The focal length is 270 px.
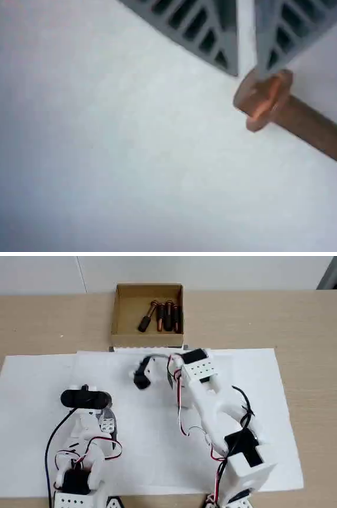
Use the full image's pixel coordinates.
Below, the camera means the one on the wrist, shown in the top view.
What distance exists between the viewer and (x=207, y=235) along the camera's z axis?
0.543 feet

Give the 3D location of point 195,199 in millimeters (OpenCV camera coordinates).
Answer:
(18, 49, 177)

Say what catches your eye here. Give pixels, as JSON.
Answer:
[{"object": "coppery bolt", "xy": [306, 127]}]

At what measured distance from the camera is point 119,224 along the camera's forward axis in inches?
6.64

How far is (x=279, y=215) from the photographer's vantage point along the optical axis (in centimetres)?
17.1

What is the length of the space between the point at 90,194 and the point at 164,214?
0.052 meters

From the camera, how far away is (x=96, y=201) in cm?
17.6

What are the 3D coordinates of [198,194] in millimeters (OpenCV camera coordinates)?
(20, 46, 178)

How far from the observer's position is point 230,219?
170 millimetres

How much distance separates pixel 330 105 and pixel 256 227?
11.4cm

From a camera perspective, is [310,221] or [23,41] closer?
[310,221]

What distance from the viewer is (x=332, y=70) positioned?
0.689ft

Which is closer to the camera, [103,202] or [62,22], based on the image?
[103,202]

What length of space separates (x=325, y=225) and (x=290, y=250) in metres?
0.029

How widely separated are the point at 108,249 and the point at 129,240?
14 mm

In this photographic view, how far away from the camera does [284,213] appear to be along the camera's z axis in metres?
0.172

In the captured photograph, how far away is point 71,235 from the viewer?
0.543ft
